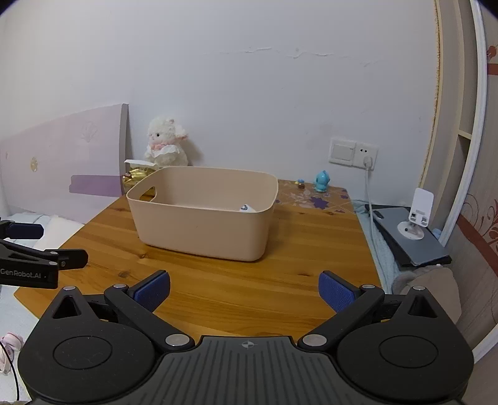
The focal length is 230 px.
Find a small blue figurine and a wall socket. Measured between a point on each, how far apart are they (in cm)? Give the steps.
Small blue figurine: at (321, 181), depth: about 73.0 cm
Wall socket: at (353, 153), depth: about 72.9 cm
Gap across the image: about 16.6 cm
Depth gap = 73.0 - 72.9 = 0.1 cm
Straight-line distance = sqrt(gap across the image^2 + depth gap^2) = sqrt(16.6^2 + 0.1^2) = 16.6 cm
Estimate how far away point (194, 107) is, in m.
0.76
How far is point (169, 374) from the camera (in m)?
0.04
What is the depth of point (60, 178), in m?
0.91
